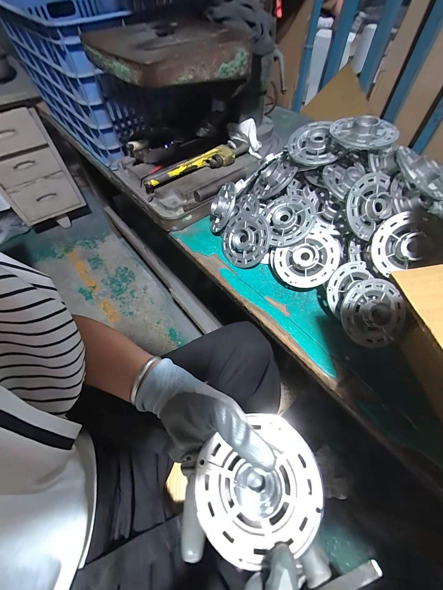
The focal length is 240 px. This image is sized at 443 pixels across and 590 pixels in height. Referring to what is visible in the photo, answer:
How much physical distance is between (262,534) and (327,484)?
65.1cm

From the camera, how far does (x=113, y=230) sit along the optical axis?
1.592m

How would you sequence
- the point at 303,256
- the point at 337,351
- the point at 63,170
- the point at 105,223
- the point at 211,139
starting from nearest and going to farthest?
the point at 337,351
the point at 303,256
the point at 211,139
the point at 63,170
the point at 105,223

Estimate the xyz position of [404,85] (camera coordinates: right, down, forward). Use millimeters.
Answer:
(512, -588, 683)

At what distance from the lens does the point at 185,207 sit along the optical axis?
0.570 metres

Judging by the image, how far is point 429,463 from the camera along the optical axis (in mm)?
322

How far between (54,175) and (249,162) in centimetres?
126.0

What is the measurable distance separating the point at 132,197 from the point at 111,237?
3.518ft

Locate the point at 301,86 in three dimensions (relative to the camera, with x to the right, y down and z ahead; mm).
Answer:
(289, -756, 884)

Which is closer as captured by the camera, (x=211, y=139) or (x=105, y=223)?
(x=211, y=139)

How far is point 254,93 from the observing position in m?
0.636

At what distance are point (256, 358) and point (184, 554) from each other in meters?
0.304

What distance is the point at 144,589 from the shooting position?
297 millimetres

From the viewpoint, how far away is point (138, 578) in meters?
0.296

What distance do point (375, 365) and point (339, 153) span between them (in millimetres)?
378

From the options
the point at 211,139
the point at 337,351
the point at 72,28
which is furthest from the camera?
the point at 211,139

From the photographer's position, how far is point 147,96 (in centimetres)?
72.7

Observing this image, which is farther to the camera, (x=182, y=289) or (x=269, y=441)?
(x=182, y=289)

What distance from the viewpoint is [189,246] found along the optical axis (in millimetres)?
560

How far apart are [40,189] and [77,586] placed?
166.7 centimetres

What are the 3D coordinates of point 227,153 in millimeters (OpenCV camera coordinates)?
(16, -353, 610)

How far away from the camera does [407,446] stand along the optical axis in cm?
33.4

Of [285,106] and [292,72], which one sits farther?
[285,106]
